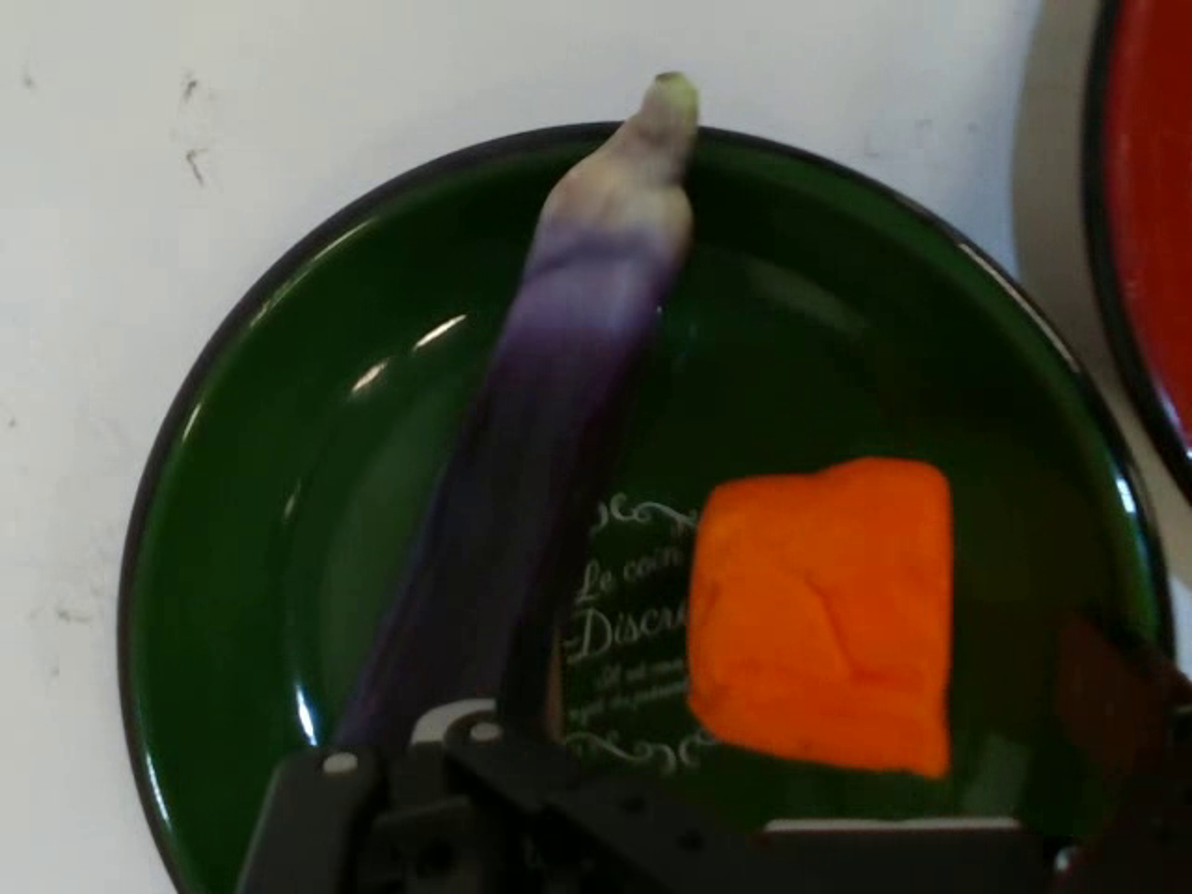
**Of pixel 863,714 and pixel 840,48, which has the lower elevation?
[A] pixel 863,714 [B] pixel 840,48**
B

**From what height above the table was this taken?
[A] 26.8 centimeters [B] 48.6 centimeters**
A

